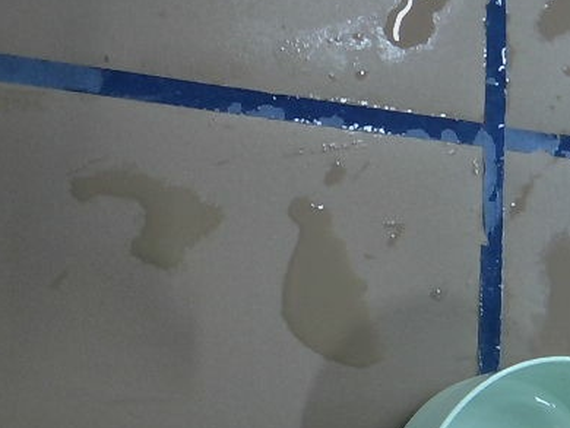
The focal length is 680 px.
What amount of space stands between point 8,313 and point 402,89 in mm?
171

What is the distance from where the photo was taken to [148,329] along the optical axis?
0.24 meters

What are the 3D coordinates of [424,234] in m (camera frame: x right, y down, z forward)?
(0.056, 0.008, 0.273)

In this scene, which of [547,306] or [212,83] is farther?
[547,306]

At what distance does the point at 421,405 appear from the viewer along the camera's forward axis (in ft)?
0.87

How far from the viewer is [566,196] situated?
0.966 ft

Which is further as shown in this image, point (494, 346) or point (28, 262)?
point (494, 346)

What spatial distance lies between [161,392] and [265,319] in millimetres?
46

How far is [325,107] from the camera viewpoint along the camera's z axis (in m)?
0.27

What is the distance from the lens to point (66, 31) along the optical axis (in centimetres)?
24.1

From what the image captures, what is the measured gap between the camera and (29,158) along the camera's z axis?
0.763 feet

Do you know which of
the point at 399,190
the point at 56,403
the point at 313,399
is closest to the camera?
the point at 56,403

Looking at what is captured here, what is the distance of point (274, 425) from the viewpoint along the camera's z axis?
24.6 centimetres

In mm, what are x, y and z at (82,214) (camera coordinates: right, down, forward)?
(-70, 0, 236)

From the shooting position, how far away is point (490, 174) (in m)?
0.28

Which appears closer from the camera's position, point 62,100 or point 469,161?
point 62,100

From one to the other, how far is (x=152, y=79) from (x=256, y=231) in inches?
2.61

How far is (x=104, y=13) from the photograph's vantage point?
24.6 centimetres

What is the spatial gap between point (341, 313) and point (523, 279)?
0.08 meters

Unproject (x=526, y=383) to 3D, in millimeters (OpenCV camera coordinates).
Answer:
(92, 64, 255)

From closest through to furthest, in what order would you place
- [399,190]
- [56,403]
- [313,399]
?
[56,403], [313,399], [399,190]

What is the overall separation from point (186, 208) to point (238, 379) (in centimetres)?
6.5

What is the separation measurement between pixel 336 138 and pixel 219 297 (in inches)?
3.03
